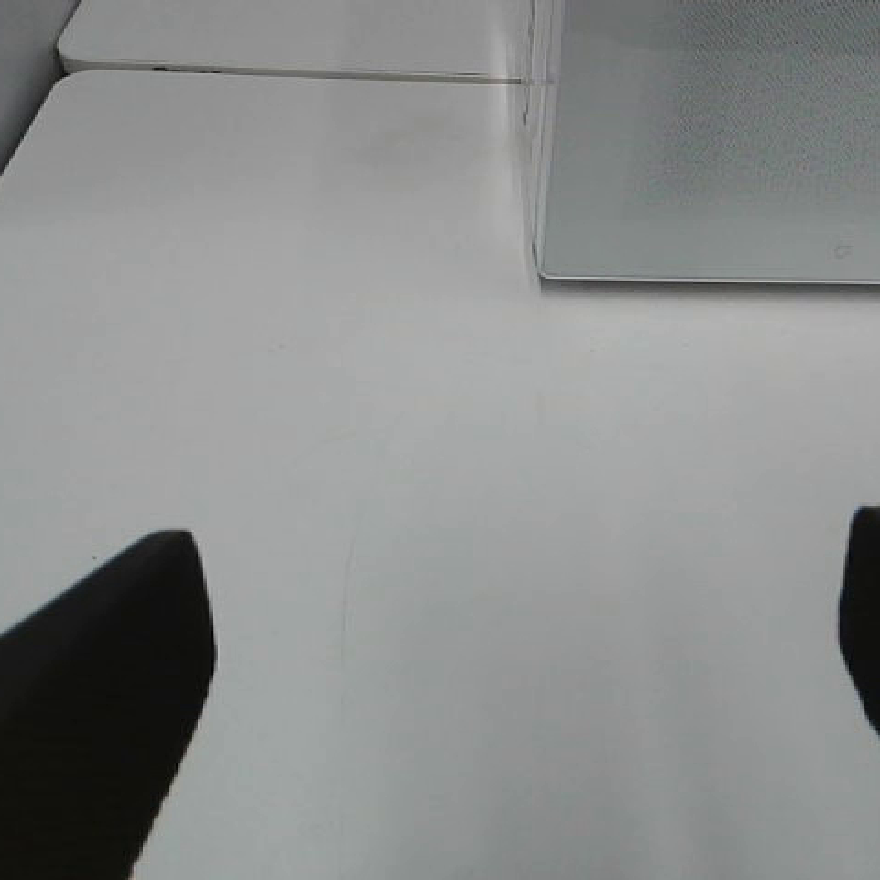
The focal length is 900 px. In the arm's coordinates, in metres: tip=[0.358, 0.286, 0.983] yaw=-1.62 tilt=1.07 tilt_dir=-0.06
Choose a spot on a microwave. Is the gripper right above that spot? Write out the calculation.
Microwave: at (838, 142)
Going straight down, the gripper lands: below the image
Gap right in the image ≈ 0.167 m
Gap up in the image ≈ 0.348 m
Image right, in the arm's axes = (cos(yaw), sin(yaw)) = (cos(-1.62), sin(-1.62)) = (-0.049, -0.999)
Image up, in the arm's axes = (-sin(yaw), cos(yaw)) = (0.999, -0.049)
Move = gap right * image right + gap up * image up = 0.167 * (-0.049, -0.999) + 0.348 * (0.999, -0.049) = (0.339, -0.184) m
Goal = tip + move = (0.358, 0.286) + (0.339, -0.184) = (0.697, 0.102) m
Length of the move = sqrt(0.339^2 + (-0.184)^2) = 0.386 m
Lined up (within 0.02 m)? 0.386 >= 0.02, so no
